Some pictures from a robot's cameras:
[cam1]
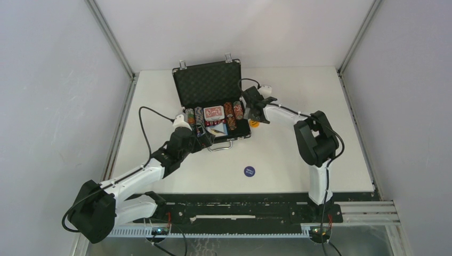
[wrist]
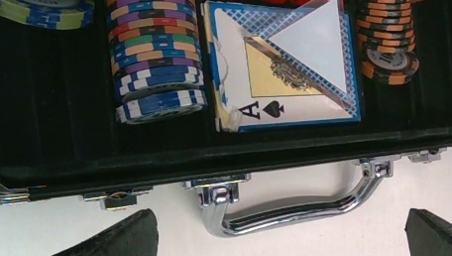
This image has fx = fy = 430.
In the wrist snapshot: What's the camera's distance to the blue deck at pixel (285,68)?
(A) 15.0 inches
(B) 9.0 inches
(B)
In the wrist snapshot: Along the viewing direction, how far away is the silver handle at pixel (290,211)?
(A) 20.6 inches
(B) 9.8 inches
(B)
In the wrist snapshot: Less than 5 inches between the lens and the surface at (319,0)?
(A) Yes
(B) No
(B)
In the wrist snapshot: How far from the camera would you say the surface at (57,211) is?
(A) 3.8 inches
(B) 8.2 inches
(B)
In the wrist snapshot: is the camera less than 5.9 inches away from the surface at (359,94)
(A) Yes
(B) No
(B)
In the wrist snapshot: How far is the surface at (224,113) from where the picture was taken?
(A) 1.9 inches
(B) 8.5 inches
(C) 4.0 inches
(B)
